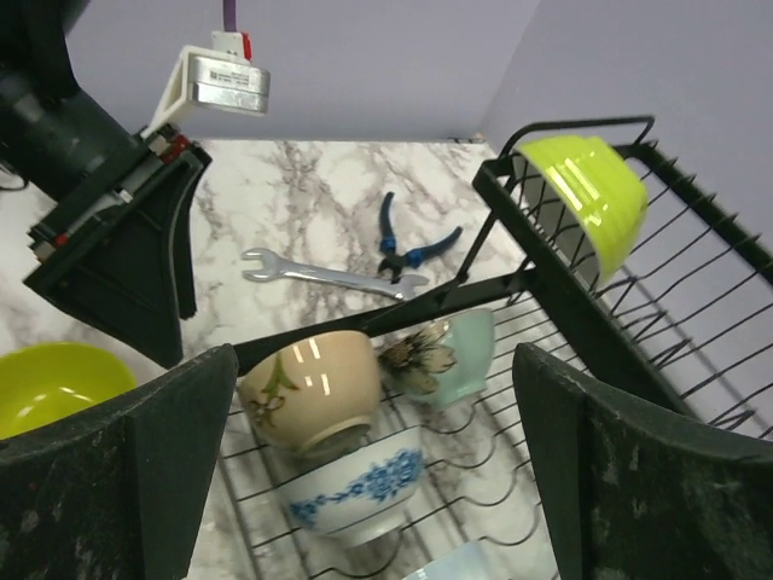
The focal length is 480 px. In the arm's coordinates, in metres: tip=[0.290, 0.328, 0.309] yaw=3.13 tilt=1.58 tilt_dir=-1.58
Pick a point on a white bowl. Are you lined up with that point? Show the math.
White bowl: at (350, 500)
Going straight down, the gripper lands at: (282, 557)
Gap right in the image ≈ 0.032 m
Gap up in the image ≈ 0.013 m
Image right, in the arm's axes = (cos(yaw), sin(yaw)) = (cos(3.13), sin(3.13)) = (-1.000, 0.012)
Image up, in the arm's axes = (-sin(yaw), cos(yaw)) = (-0.012, -1.000)
Move = gap right · image right + gap up · image up = 0.032 · (-1.000, 0.012) + 0.013 · (-0.012, -1.000) = (-0.032, -0.013) m
Target = tip + move = (0.290, 0.328) + (-0.032, -0.013) = (0.258, 0.315) m
Distance to move = √((-0.032)² + (-0.013)²) = 0.035 m
Lined up (within 0.02 m)? 0.035 ≥ 0.02, so no
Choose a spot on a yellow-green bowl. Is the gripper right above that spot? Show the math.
Yellow-green bowl: at (583, 172)
Going straight down, the gripper lands at: (282, 557)
Gap right in the image ≈ 0.130 m
Gap up in the image ≈ 0.156 m
Image right, in the arm's axes = (cos(yaw), sin(yaw)) = (cos(3.13), sin(3.13)) = (-1.000, 0.012)
Image up, in the arm's axes = (-sin(yaw), cos(yaw)) = (-0.012, -1.000)
Move = gap right · image right + gap up · image up = 0.130 · (-1.000, 0.012) + 0.156 · (-0.012, -1.000) = (-0.132, -0.154) m
Target = tip + move = (0.290, 0.328) + (-0.132, -0.154) = (0.158, 0.174) m
Distance to move = √((-0.132)² + (-0.154)²) = 0.203 m
Lined up (within 0.02 m)? 0.203 ≥ 0.02, so no
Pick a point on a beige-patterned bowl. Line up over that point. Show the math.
Beige-patterned bowl: at (309, 398)
Going straight down, the gripper lands at: (282, 557)
Gap right in the image ≈ -0.002 m
Gap up in the image ≈ 0.079 m
Image right, in the arm's axes = (cos(yaw), sin(yaw)) = (cos(3.13), sin(3.13)) = (-1.000, 0.012)
Image up, in the arm's axes = (-sin(yaw), cos(yaw)) = (-0.012, -1.000)
Move = gap right · image right + gap up · image up = -0.002 · (-1.000, 0.012) + 0.079 · (-0.012, -1.000) = (0.001, -0.079) m
Target = tip + move = (0.290, 0.328) + (0.001, -0.079) = (0.291, 0.249) m
Distance to move = √(0.001² + (-0.079)²) = 0.079 m
Lined up already (within 0.02 m)? 0.079 ≥ 0.02, so no
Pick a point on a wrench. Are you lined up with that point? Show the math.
Wrench: at (278, 266)
Going straight down, the gripper lands at: (282, 557)
Gap right in the image ≈ -0.044 m
Gap up in the image ≈ 0.288 m
Image right, in the arm's axes = (cos(yaw), sin(yaw)) = (cos(3.13), sin(3.13)) = (-1.000, 0.012)
Image up, in the arm's axes = (-sin(yaw), cos(yaw)) = (-0.012, -1.000)
Move = gap right · image right + gap up · image up = -0.044 · (-1.000, 0.012) + 0.288 · (-0.012, -1.000) = (0.041, -0.289) m
Target = tip + move = (0.290, 0.328) + (0.041, -0.289) = (0.331, 0.039) m
Distance to move = √(0.041² + (-0.289)²) = 0.292 m
Lined up (within 0.02 m)? 0.292 ≥ 0.02, so no
